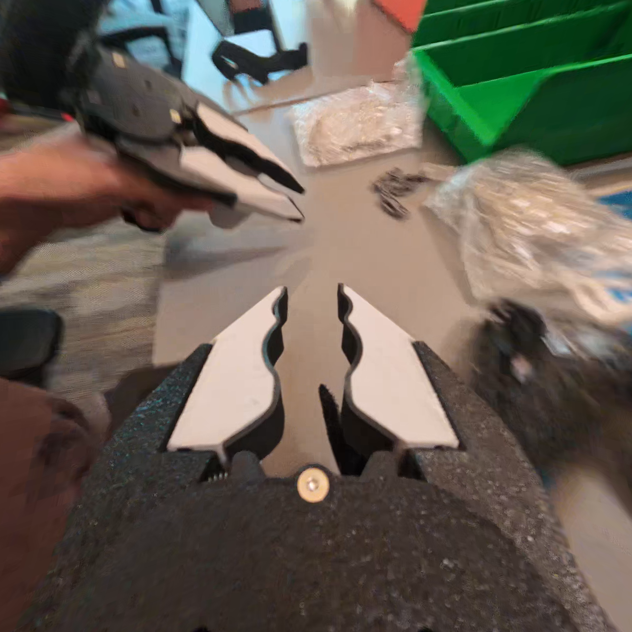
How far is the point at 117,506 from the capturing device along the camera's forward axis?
0.171ft

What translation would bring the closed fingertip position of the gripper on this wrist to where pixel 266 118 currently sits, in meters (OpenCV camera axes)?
(-0.070, -0.264, 0.224)

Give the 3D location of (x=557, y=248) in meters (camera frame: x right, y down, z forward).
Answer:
(0.184, -0.052, 0.202)

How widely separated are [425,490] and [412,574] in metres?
0.013

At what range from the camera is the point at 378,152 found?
0.311 metres

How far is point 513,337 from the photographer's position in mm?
186

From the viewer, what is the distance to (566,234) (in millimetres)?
199

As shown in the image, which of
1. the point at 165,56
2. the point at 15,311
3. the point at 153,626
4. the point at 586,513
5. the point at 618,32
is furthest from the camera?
the point at 165,56

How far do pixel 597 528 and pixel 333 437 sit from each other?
16.4 centimetres

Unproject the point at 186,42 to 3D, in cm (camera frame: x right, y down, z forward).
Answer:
(-25.0, -52.8, 51.3)

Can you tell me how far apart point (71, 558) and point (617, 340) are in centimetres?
20.1

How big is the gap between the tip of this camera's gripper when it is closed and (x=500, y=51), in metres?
0.441

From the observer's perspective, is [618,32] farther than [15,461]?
Yes

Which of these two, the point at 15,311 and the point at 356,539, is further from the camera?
the point at 15,311

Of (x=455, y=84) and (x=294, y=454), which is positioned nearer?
(x=294, y=454)

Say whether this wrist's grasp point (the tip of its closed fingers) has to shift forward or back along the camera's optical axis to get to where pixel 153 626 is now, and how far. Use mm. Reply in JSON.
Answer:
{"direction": "back", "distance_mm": 116}

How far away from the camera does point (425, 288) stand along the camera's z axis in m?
0.238

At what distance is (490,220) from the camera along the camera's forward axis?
220 mm

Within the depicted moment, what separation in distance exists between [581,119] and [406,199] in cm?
15.3

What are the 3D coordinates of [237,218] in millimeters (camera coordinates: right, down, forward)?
(-67, -84, 228)

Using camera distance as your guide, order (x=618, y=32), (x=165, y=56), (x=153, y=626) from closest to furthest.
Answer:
(x=153, y=626), (x=618, y=32), (x=165, y=56)

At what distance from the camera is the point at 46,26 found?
0.409ft

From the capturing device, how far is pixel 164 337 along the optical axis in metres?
0.235

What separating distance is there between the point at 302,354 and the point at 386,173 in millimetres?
229

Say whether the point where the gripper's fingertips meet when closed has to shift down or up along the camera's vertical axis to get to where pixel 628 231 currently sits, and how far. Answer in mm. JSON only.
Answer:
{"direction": "up", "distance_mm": 48}

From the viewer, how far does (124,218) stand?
0.778 feet

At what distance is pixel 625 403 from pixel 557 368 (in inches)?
1.38
